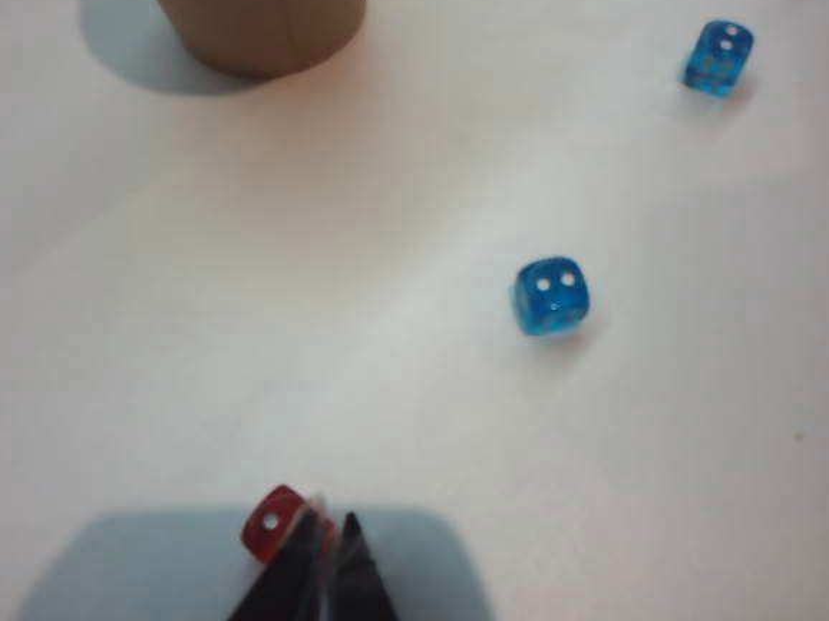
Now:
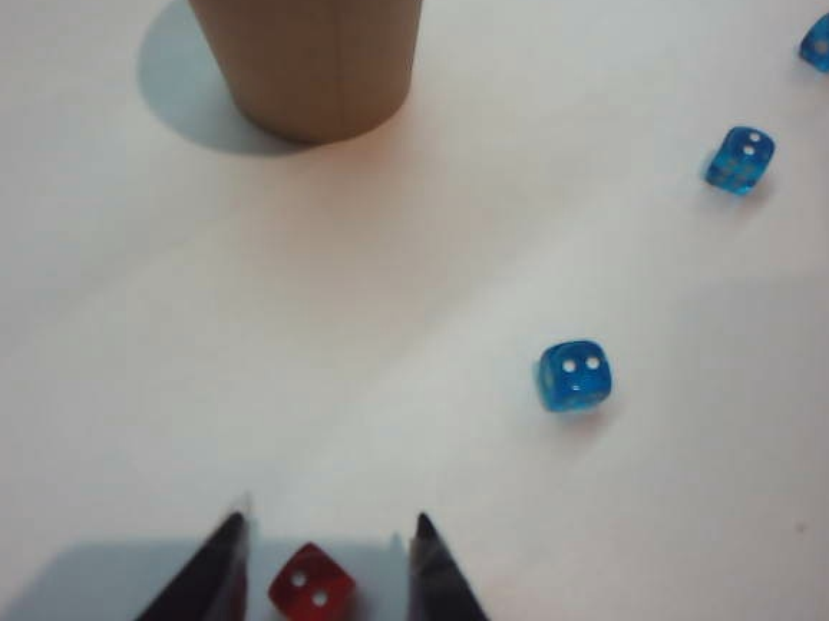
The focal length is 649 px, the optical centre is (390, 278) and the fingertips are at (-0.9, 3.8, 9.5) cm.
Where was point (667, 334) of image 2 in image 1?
[648, 246]
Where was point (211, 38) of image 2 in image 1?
out of view
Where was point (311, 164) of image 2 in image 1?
[265, 100]
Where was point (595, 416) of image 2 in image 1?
[576, 337]
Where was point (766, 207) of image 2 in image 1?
[748, 106]
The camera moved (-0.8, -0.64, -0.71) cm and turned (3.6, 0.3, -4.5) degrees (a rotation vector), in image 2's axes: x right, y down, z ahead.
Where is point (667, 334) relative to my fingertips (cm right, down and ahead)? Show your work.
Match in image 1: (648, 246)
Lens distortion: small
Without the rotation = (648, 246) rotated by (-3.6, -0.3, 4.5) degrees = (644, 307)
Disparity in y = 307 - 334 = -27 px
Pixels from centre = 307 - 278 = 29 px
Depth = (focal length * move down - pixels from centre * move ahead) / disparity = (649 * (-0.64) - 29 * (-0.71)) / (-27) = (-415.36 - (-20.59)) / (-27) = -394.77 / (-27) = 14.6 cm
Right of the camera = (x - centre x) * depth / focal length = (667 - 390) * 14.6 / 649 = 6.2 cm
Down from the camera = (y - centre y) * depth / focal length = (334 - 278) * 14.6 / 649 = 1.3 cm
From the fingertips = (right, down, depth) - fingertips = (6.2, 1.3, 14.6) - (-0.9, 3.8, 9.5) = (7.1, -2.5, 5.1) cm
Between the fingers? no
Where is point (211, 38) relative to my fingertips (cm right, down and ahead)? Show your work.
Match in image 1: out of view, so can't triangulate
Depth by eye: about 15.0 cm
Right of the camera = (x - centre x) * depth / focal length = (211 - 390) * 15.0 / 649 = -4.1 cm
Down from the camera = (y - centre y) * depth / focal length = (38 - 278) * 15.0 / 649 = -5.5 cm
From the fingertips = (right, down, depth) - fingertips = (-4.1, -5.5, 15.0) - (-0.9, 3.8, 9.5) = (-3.2, -9.3, 5.5) cm
Between the fingers? no
